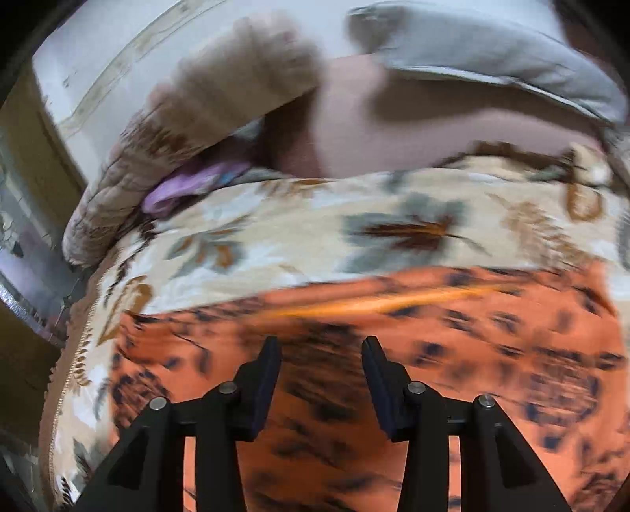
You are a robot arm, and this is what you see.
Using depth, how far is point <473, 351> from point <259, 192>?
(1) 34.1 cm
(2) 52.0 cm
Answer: (1) 34.1 cm
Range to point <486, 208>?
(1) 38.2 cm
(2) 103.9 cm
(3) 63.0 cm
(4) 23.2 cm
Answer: (4) 23.2 cm
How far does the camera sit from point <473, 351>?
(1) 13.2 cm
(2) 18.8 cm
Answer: (1) 13.2 cm
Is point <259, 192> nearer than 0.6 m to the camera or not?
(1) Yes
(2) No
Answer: (1) Yes
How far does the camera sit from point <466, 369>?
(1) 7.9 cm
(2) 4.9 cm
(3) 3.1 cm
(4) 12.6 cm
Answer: (4) 12.6 cm
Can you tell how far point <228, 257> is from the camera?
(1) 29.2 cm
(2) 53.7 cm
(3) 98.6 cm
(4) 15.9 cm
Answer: (1) 29.2 cm
